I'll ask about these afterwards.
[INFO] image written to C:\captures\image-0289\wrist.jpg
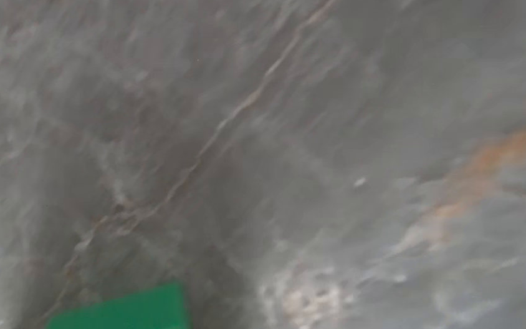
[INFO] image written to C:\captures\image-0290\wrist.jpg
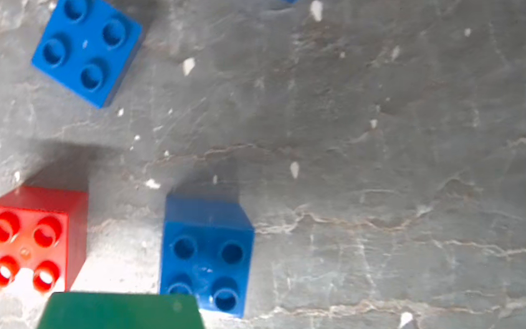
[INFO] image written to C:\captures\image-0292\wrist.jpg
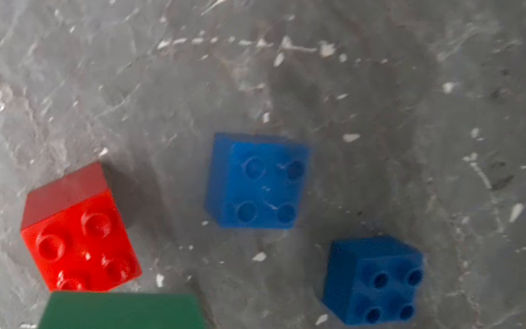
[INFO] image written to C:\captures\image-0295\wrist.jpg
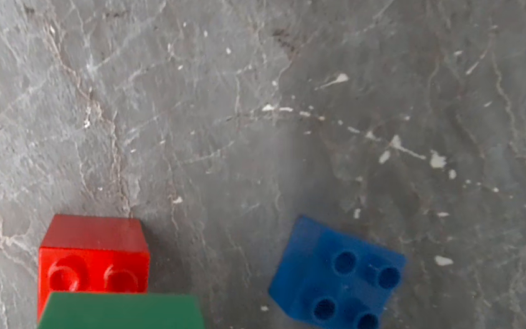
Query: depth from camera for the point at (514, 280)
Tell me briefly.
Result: Estimated at 8.0 inches.
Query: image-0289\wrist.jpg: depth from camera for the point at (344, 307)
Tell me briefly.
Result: 4.0 inches from the camera.
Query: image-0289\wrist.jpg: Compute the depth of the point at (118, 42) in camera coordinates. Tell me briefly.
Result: Maybe 3.2 inches.
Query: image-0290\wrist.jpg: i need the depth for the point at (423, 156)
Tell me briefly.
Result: Somewhere near 7.8 inches.
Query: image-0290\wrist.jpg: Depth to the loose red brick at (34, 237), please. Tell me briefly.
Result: 5.2 inches.
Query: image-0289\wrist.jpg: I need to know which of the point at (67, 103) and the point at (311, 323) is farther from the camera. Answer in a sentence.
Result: The point at (311, 323) is further.
